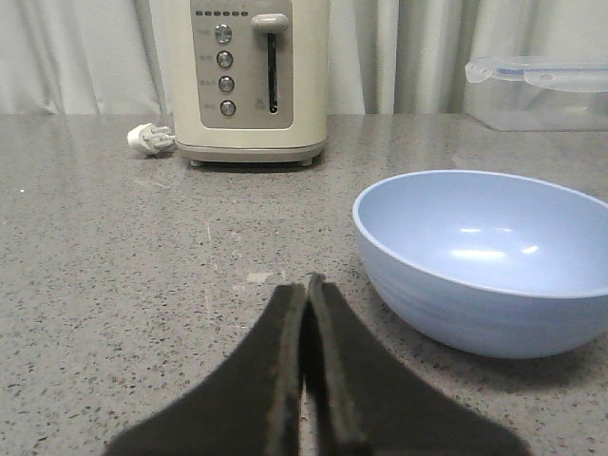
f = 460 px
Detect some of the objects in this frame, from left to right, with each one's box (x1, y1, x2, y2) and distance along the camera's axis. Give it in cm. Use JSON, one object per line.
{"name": "white power plug", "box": [127, 124, 176, 156], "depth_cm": 47.3}
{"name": "light blue bowl", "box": [352, 171, 608, 358], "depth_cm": 27.9}
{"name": "clear plastic container", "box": [465, 56, 608, 131], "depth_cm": 56.4}

